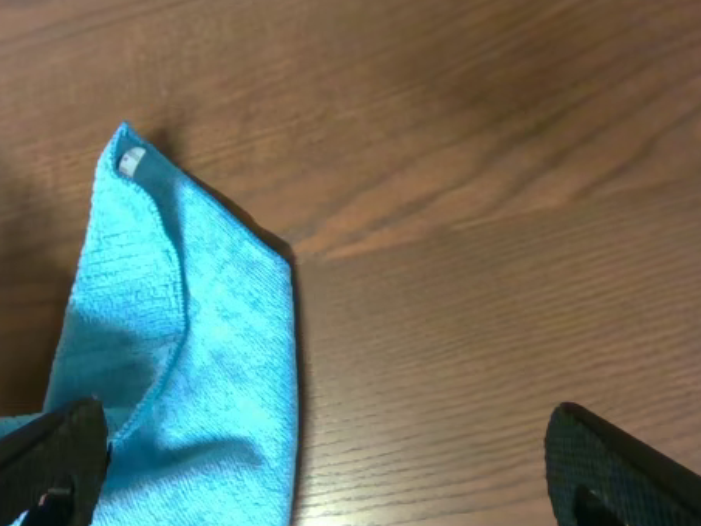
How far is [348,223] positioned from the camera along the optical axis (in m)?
0.294

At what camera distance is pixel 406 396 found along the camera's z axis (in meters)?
0.281

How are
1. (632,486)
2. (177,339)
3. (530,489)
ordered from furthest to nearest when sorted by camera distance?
(177,339), (530,489), (632,486)

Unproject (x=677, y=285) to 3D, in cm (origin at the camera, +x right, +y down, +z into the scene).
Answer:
(16.8, 1.1, 26.7)

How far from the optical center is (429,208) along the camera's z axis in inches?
11.37

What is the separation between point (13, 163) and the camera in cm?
33.2

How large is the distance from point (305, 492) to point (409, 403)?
0.078m

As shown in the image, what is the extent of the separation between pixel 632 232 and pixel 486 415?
0.406 ft

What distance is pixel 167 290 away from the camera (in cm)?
29.2

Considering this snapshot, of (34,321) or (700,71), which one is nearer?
(700,71)

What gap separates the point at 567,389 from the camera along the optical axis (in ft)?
0.884

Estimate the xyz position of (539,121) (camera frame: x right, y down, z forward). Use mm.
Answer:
(105, -79, 285)

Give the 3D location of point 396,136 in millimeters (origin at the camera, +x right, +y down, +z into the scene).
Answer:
(27, -74, 295)

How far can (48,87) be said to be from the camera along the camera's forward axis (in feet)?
1.094

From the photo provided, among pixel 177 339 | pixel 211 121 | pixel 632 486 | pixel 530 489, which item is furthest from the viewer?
pixel 211 121

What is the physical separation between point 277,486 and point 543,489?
0.140m

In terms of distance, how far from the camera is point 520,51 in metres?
0.290

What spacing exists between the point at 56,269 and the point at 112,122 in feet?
0.342

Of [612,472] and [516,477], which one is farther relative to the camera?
[516,477]

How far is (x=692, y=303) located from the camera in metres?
0.265

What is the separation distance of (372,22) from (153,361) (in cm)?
24.2

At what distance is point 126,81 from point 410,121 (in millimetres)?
191

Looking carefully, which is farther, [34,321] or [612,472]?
[34,321]
